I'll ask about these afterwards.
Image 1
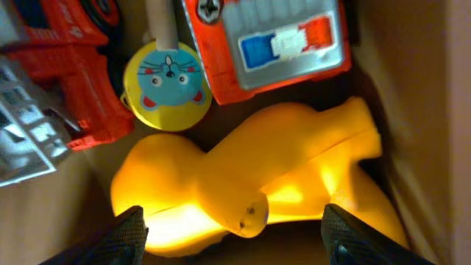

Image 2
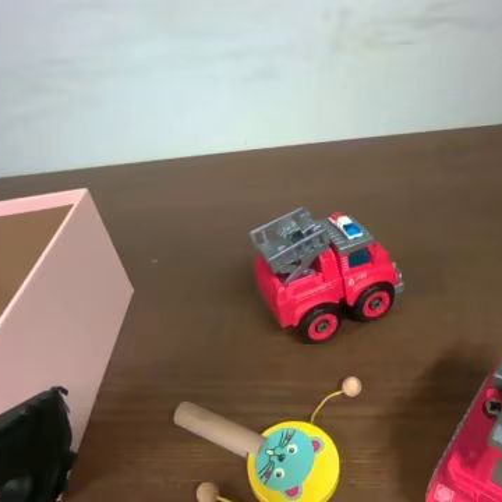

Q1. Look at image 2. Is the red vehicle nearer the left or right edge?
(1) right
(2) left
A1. (1) right

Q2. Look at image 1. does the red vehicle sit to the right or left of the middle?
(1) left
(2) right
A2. (1) left

